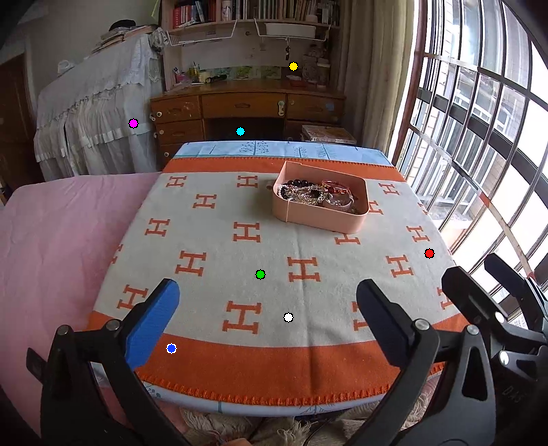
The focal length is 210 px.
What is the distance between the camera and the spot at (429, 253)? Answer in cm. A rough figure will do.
32
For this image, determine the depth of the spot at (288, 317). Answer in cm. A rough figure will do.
25
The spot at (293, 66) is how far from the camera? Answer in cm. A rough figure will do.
131
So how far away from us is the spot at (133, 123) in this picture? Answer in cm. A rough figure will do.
105
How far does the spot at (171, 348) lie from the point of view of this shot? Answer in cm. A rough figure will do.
21
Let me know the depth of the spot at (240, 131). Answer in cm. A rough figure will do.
129
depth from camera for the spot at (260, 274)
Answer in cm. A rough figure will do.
30
